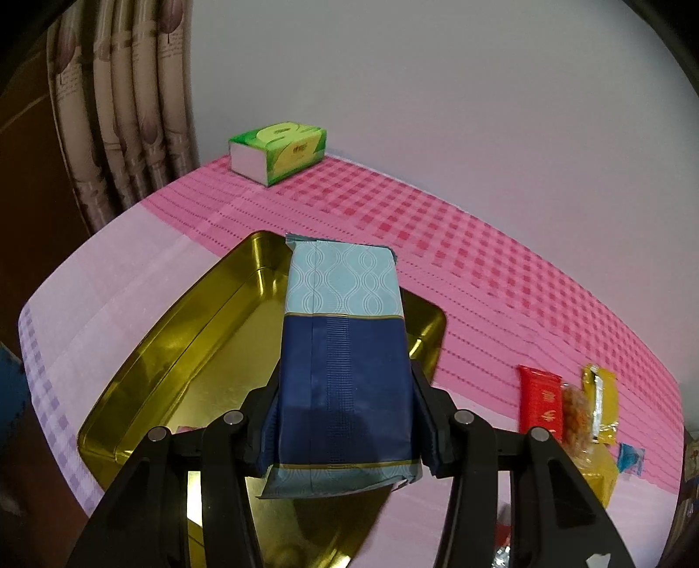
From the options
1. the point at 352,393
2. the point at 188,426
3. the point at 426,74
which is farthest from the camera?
the point at 426,74

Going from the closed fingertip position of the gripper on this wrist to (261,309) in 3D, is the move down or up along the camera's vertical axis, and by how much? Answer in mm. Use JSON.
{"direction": "up", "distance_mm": 25}

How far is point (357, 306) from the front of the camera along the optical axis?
11.6 centimetres

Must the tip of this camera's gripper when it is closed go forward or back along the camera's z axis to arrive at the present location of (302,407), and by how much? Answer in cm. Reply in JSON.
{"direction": "back", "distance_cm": 4.2}

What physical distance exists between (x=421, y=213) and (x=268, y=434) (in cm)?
35.9

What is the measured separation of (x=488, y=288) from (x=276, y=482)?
0.982 ft

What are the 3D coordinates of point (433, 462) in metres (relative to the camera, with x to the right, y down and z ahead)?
(0.025, 0.049, 0.066)

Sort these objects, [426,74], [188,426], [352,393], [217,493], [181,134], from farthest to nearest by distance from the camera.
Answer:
[181,134] → [426,74] → [188,426] → [352,393] → [217,493]

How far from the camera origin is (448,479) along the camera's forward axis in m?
0.158

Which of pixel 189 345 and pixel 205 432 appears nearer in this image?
pixel 205 432

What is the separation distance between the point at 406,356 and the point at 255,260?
177mm

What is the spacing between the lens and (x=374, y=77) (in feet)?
1.045

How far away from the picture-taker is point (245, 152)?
33.6 cm

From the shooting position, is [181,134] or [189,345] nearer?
[189,345]

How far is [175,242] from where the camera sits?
0.268 m

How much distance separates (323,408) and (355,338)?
0.031 m

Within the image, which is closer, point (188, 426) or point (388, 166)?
point (188, 426)

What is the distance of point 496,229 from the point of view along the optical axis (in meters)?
0.380

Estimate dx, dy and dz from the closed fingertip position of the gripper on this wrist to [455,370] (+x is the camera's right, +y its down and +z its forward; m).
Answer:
(0.093, 0.028, 0.090)

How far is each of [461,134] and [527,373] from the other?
1.086ft

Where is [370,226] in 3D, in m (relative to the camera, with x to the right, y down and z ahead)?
(0.028, -0.088, 0.328)

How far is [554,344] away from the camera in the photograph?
0.250 meters

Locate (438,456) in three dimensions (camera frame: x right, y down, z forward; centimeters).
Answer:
(2.6, 4.7, 6.5)

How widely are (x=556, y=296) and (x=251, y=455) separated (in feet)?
1.354

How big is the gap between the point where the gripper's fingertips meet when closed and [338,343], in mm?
31

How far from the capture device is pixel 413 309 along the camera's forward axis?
0.208m

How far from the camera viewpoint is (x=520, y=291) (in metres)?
0.298
